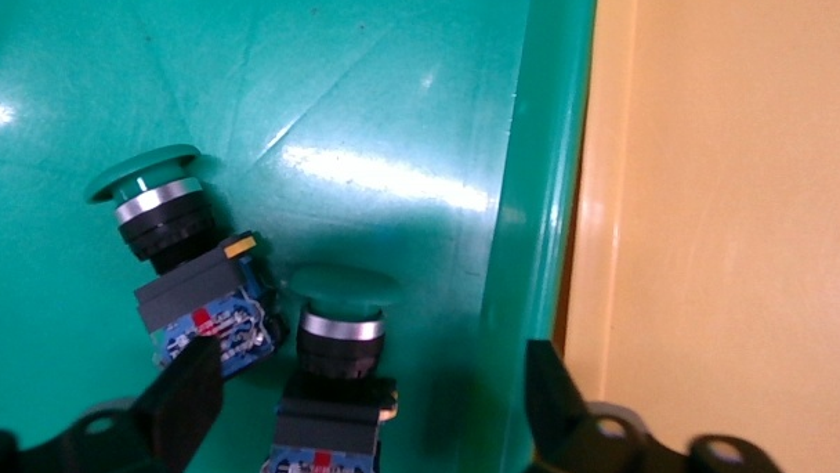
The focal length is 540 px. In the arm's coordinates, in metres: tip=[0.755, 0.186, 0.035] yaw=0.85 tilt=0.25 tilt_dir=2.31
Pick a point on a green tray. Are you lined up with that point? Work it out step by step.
Green tray: pixel (344, 8)
Where the gripper would land: (379, 348)
Offset right in the image ≈ -0.015 m
Offset up in the image ≈ 0.124 m
Image right, in the arm's axes = (cos(yaw), sin(yaw)) = (cos(0.85), sin(0.85)) = (0.660, 0.751)
Image up, in the arm's axes = (-sin(yaw), cos(yaw)) = (-0.751, 0.660)
Move = offset right * image right + offset up * image up = -0.015 * (0.660, 0.751) + 0.124 * (-0.751, 0.660) = (-0.103, 0.071) m
Goal = tip + move = (0.755, 0.186) + (-0.103, 0.071) = (0.652, 0.257) m
Distance to move = sqrt((-0.103)^2 + 0.071^2) = 0.125 m
Lined up (within 0.02 m)? 0.125 >= 0.02, so no
